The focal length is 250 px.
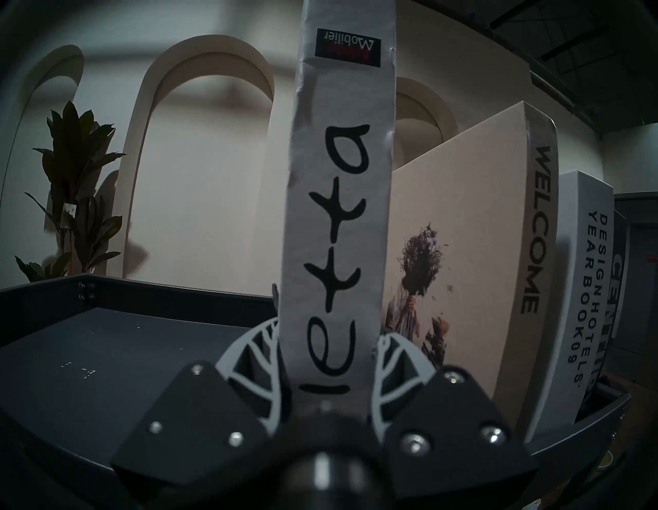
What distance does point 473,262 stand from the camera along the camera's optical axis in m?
0.135

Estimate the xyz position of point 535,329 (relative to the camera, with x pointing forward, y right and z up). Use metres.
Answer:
(0.111, 0.106, -0.037)

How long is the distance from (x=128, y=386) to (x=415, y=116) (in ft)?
7.003

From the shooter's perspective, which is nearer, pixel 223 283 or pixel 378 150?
pixel 378 150

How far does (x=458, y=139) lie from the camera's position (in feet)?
0.504

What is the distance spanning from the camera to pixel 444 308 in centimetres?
15.5

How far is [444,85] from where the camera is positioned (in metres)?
1.602

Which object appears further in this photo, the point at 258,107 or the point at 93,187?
the point at 258,107

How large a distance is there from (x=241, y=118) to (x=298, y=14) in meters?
0.798

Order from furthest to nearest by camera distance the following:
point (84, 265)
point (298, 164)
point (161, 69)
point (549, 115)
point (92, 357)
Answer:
point (549, 115) → point (161, 69) → point (84, 265) → point (92, 357) → point (298, 164)

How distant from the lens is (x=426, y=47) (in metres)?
1.563

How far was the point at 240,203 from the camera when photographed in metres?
1.544

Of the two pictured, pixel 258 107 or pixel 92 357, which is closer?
pixel 92 357

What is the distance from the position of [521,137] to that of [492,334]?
3.88 inches

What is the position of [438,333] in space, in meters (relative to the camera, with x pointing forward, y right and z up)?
(0.157, 0.073, -0.050)

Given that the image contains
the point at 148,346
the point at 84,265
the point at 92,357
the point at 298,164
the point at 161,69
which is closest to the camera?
the point at 298,164

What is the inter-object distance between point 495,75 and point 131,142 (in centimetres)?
268.1

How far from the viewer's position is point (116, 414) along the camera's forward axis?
16.2cm

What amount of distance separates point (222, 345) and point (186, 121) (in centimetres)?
166.4

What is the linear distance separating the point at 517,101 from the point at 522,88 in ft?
0.654

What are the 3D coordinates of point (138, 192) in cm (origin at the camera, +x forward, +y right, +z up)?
(142.2, -116.5, 39.6)

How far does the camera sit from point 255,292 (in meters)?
1.398

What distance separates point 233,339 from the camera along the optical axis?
1.162 feet
